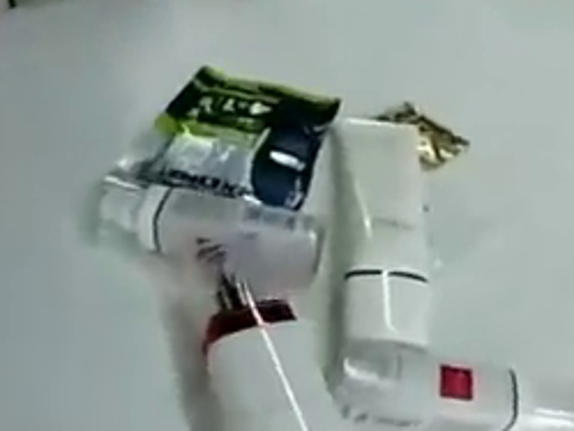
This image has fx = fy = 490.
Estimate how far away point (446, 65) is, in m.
0.425
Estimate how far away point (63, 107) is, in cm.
36.4
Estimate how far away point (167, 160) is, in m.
0.309
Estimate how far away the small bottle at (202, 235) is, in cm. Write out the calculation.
Real size ≈ 11.6 cm
Endpoints: (100, 209), (317, 264)
Size in pixels = √((317 - 100)² + (264 - 209)²) = 224 px
Depth = focal length · real size / size in pixels = 490 · 11.6 / 224 = 25.4 cm
